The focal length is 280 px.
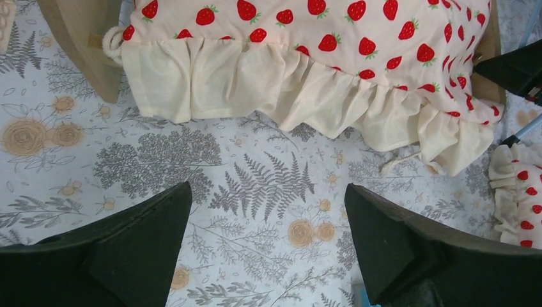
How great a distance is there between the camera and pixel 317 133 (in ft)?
1.42

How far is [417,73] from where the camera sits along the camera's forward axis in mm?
285

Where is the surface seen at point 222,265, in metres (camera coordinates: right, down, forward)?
(-0.066, 0.144, 0.360)

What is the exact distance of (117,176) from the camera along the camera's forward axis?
13.34 inches

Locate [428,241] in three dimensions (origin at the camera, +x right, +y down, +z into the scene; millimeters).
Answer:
(41, 23, 72)

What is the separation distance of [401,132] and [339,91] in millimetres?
108

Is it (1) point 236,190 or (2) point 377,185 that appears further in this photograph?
(2) point 377,185

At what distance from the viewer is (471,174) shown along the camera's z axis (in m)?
0.52

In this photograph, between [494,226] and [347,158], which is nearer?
[347,158]

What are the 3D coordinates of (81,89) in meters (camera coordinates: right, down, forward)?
(-0.239, -0.084, 0.341)

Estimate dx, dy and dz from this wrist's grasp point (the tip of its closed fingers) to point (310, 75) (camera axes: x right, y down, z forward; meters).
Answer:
(0.041, -0.100, 0.128)

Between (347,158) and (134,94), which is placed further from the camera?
(347,158)

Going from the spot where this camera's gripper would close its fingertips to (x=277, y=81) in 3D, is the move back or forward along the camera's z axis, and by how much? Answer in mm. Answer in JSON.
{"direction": "forward", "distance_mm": 101}

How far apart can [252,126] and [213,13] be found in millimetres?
183

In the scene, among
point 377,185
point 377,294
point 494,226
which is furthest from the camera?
point 494,226

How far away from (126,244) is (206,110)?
0.21 meters

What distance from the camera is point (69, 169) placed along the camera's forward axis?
324 mm

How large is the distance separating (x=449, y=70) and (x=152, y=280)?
346mm

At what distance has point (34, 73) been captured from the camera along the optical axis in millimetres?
327

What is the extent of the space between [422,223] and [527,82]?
1.137 ft

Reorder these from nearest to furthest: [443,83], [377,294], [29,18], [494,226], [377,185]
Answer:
1. [377,294]
2. [443,83]
3. [29,18]
4. [377,185]
5. [494,226]

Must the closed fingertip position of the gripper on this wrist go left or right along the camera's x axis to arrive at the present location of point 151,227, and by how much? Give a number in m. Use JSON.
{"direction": "left", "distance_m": 0.043}

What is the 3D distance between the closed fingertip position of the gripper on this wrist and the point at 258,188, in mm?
243

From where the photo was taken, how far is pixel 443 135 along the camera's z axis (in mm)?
330

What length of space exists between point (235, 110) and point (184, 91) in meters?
0.05

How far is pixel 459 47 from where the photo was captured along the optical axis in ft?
0.96

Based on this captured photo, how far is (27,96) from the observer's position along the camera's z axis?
322 millimetres
